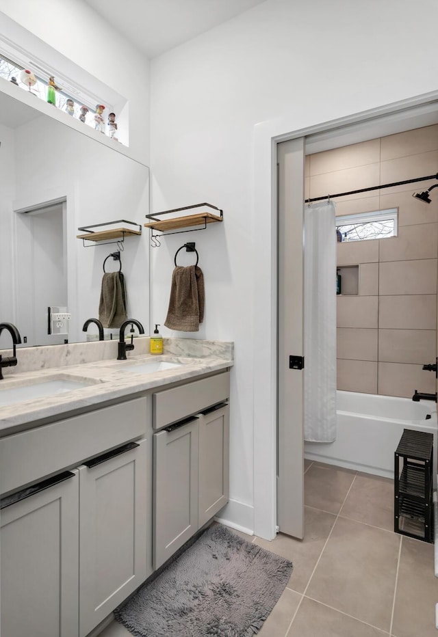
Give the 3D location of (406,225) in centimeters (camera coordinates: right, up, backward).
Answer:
(153, 76, -284)

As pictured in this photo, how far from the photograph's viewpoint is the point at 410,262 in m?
2.83

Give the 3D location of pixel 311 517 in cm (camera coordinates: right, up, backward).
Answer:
(53, -114, -198)

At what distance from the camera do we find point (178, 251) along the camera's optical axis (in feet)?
6.89

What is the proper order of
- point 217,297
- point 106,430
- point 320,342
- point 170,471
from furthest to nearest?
point 320,342
point 217,297
point 170,471
point 106,430

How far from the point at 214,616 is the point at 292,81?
2.36 metres

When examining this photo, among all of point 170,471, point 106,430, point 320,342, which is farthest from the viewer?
point 320,342

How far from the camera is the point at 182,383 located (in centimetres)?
157

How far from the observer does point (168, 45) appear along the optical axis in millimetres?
2100

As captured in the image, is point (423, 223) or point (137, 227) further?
point (423, 223)

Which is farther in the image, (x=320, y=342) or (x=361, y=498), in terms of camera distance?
(x=320, y=342)

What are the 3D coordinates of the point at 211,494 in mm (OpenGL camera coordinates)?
(-40, -889, -1750)

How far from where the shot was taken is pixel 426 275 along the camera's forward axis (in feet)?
9.06

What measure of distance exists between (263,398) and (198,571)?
2.70ft

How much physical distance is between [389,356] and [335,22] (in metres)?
2.31

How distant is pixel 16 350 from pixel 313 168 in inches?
113

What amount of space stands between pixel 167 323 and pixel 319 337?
3.97 ft

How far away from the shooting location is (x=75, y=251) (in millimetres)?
1849

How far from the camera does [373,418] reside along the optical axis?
2518mm

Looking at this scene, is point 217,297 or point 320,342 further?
point 320,342

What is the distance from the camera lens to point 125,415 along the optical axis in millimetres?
1269

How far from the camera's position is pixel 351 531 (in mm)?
1853

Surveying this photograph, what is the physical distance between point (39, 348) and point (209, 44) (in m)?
1.91
